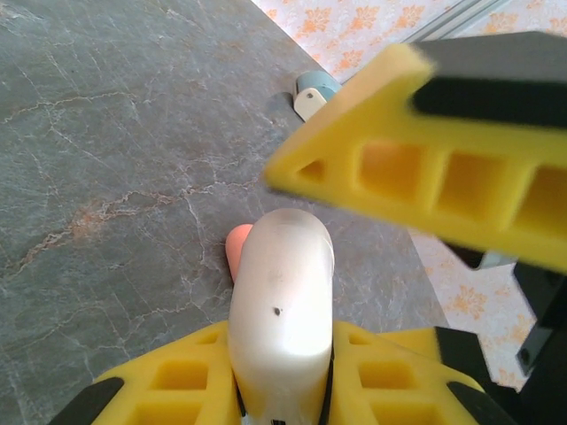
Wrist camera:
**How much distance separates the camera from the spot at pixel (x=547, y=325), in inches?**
Somewhere near 4.0 inches.

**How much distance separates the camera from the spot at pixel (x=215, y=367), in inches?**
Somewhere near 2.6 inches.

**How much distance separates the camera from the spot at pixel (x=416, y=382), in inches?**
Somewhere near 2.4 inches.

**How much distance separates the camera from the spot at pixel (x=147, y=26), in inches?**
Somewhere near 9.4 inches.

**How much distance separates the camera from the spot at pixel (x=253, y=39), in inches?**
Somewhere near 15.8 inches.

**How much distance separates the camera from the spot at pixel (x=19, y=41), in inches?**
Somewhere near 6.1 inches.

